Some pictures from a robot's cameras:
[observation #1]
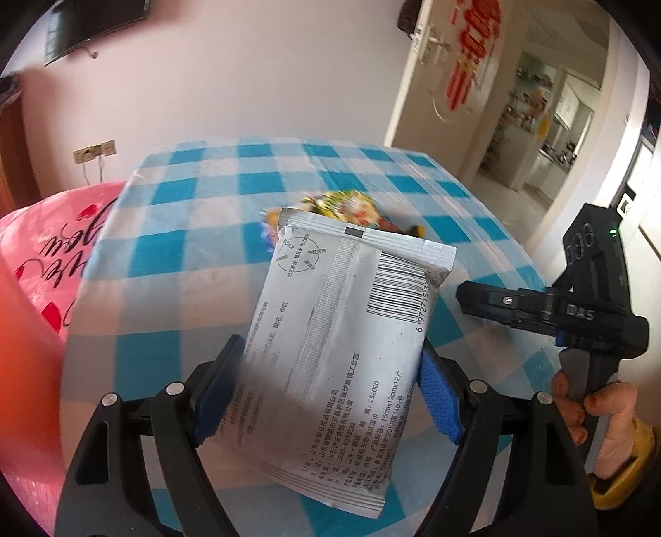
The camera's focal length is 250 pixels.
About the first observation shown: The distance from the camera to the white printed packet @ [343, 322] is 4.0 in.
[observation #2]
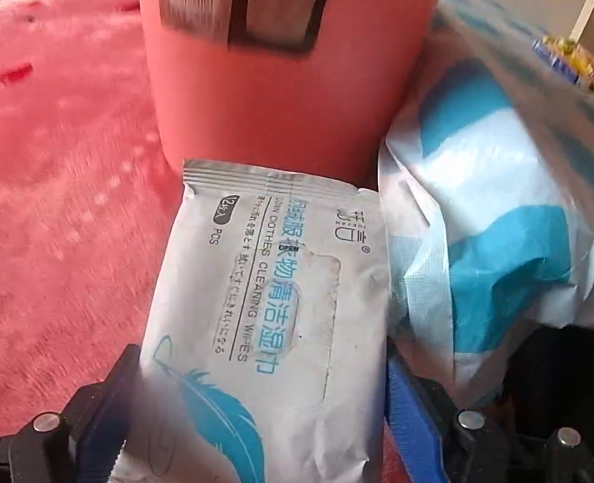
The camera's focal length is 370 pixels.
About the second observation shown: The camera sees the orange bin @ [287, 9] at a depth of 5.2 in.
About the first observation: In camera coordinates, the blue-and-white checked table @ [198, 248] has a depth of 8.2 in.
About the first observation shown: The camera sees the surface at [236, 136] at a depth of 47.2 in.
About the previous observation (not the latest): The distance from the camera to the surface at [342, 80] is 43.1 in.
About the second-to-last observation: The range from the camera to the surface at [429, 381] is 3.4 in.
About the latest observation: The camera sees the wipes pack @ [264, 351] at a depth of 4.0 in.
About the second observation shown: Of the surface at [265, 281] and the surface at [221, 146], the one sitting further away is the surface at [221, 146].
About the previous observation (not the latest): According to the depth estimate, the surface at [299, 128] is 49.9 in from the camera.
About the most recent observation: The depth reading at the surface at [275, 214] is 5.0 in.
